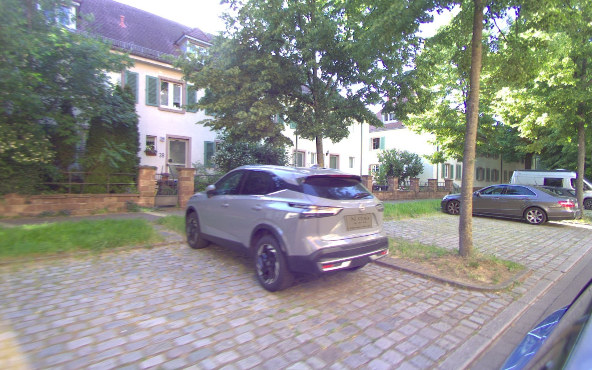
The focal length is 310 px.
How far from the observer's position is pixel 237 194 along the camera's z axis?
4.80 metres

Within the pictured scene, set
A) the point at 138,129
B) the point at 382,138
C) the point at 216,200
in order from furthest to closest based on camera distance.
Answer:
the point at 382,138
the point at 138,129
the point at 216,200

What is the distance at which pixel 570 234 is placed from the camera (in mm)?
9141

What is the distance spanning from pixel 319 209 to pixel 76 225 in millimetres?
5891

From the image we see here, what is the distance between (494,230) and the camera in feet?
30.0

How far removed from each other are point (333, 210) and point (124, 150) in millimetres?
8744

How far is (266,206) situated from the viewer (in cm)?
405

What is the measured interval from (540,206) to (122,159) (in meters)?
14.7

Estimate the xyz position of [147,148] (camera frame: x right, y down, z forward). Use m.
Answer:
(-6.83, -1.50, 14.48)

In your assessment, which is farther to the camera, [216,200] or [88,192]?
[88,192]

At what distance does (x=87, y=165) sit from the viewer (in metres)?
9.51

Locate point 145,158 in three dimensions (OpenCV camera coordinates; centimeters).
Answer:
(-693, -102, 1442)

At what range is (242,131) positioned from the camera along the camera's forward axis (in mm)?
9376

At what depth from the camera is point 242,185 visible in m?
4.89

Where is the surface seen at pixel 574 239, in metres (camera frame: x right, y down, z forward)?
(7.65, 1.52, 8.27)

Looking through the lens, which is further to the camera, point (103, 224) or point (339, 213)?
point (103, 224)

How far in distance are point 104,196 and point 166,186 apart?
4.16 meters

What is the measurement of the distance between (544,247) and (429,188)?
18675 mm

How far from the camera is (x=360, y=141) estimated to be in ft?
81.4

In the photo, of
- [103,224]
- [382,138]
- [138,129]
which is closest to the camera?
[103,224]

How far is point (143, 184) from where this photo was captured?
10.7 m

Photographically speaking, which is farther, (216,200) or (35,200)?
(35,200)

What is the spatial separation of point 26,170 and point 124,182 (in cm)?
257
